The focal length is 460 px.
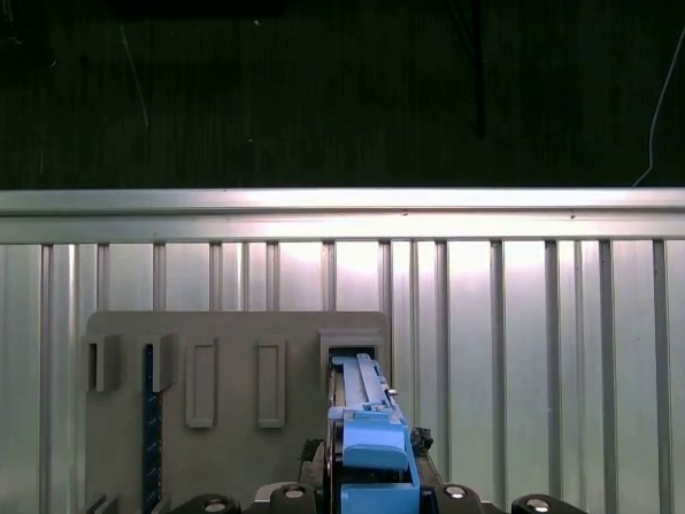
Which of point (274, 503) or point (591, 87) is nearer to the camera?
point (274, 503)

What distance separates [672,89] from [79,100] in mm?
1509

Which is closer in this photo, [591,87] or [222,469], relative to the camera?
[222,469]

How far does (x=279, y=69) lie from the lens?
113.9cm

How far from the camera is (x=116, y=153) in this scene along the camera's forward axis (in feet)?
3.675

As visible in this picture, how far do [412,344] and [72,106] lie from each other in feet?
3.822

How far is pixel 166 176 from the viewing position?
1119 millimetres

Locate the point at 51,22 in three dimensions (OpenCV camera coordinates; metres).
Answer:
(-0.729, -0.586, 1.129)

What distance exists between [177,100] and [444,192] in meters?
0.998

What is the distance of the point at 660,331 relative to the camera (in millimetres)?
325

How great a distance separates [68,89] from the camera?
3.690 ft

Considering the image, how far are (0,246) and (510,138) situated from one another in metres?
1.108

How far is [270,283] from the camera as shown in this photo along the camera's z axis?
0.318m

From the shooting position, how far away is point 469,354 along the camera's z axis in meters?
0.320

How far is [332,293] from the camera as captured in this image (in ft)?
1.048

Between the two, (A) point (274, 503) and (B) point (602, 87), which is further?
(B) point (602, 87)

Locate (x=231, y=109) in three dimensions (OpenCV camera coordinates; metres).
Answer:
(-0.276, -0.365, 1.130)

